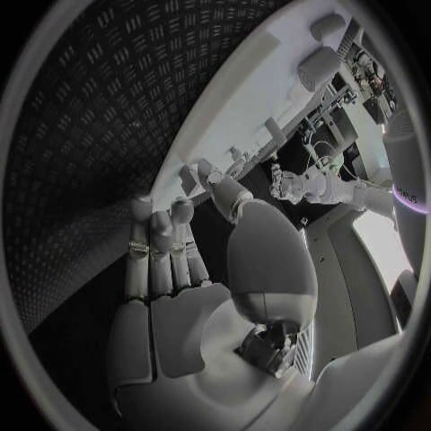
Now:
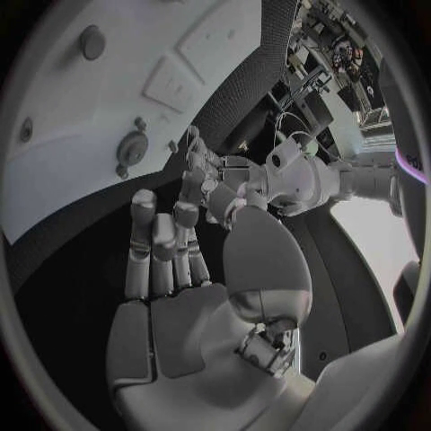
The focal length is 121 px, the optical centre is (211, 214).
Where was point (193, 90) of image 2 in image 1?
[271, 135]
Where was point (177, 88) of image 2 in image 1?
[267, 137]
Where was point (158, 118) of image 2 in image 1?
[250, 151]
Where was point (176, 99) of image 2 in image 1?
[263, 141]
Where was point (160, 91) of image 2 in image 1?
[262, 140]
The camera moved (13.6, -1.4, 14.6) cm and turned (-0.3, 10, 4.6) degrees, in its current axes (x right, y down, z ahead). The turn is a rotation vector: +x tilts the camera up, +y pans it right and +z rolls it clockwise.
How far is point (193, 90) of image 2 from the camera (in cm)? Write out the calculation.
Match in image 1: (271, 135)
Lens distortion: too large to triangulate
Depth ≈ 17.6 cm
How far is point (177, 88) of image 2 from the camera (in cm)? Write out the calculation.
Match in image 1: (267, 137)
Lens distortion: too large to triangulate
Depth ≈ 14.6 cm
